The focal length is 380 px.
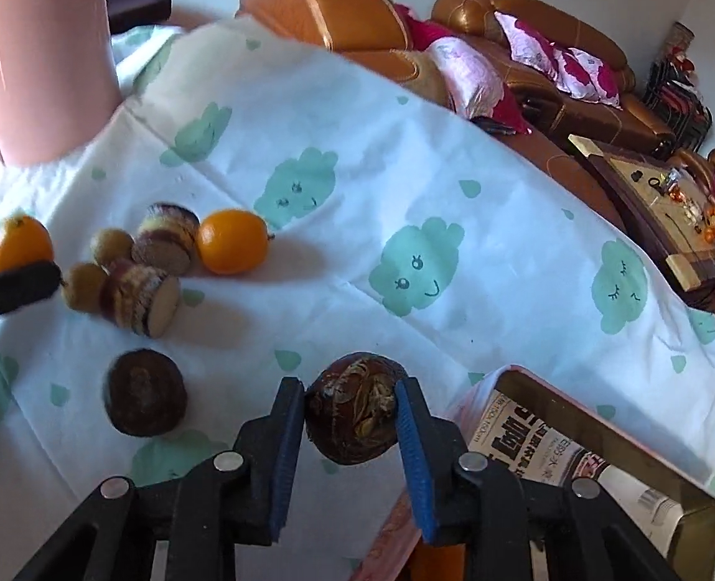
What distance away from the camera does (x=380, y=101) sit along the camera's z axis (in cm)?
24.0

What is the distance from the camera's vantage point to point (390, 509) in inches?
5.93

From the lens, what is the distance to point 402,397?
10.9 cm

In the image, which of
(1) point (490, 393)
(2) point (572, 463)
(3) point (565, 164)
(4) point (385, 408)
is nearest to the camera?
(4) point (385, 408)

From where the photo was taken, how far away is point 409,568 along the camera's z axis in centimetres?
12.4

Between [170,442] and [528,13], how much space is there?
2.811 m

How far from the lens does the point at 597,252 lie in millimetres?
195

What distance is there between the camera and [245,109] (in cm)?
24.9

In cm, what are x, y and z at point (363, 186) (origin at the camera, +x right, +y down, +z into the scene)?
(0.4, -6.6, 23.6)

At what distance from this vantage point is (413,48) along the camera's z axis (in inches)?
38.91

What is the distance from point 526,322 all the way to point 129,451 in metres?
0.217

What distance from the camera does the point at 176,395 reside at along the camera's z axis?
0.142 meters

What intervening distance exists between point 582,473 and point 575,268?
11.7 centimetres

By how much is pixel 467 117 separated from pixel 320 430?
46.34 inches

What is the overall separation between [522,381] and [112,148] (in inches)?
12.19

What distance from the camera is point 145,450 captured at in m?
0.141

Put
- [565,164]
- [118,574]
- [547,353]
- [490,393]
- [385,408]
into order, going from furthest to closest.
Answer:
1. [565,164]
2. [547,353]
3. [490,393]
4. [385,408]
5. [118,574]

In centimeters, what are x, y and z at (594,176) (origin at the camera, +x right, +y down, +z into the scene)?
(91.2, -43.3, 121.6)

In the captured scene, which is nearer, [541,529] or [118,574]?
[118,574]

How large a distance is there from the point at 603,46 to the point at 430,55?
2377mm

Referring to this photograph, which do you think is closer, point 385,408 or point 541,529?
point 541,529

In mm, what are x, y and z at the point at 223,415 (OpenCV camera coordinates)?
(-61, 57, 160)

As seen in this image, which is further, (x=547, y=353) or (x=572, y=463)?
(x=547, y=353)
